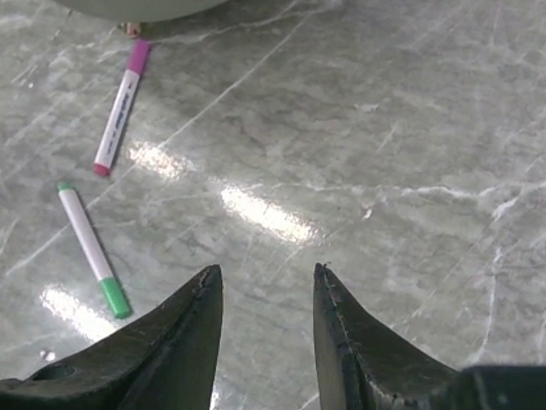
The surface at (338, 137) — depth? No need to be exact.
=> 39 cm
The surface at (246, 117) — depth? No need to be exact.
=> 41 cm
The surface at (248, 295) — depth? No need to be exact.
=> 37 cm
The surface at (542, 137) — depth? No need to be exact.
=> 36 cm
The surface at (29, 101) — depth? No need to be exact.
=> 47 cm
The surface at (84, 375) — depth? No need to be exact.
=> 7 cm
